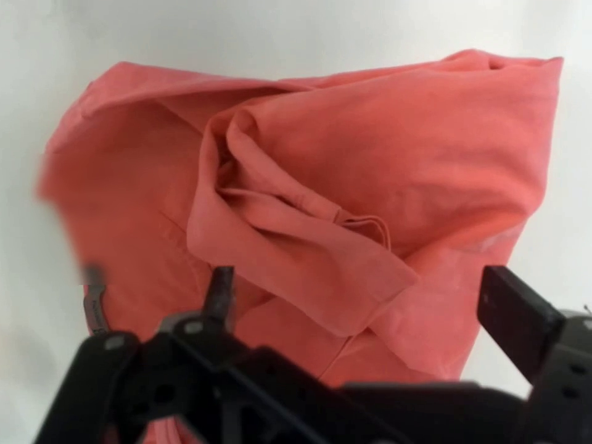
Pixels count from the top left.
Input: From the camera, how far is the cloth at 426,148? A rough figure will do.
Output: The depth is 0.23 m.
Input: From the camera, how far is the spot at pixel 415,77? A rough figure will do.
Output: The depth is 0.22 m.
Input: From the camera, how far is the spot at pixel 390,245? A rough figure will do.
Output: The depth is 0.25 m.
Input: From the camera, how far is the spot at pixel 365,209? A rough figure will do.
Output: The depth is 0.25 m.
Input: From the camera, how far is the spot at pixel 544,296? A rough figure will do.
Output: The depth is 0.30 m.
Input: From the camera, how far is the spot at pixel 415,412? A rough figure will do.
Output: The depth is 0.09 m.
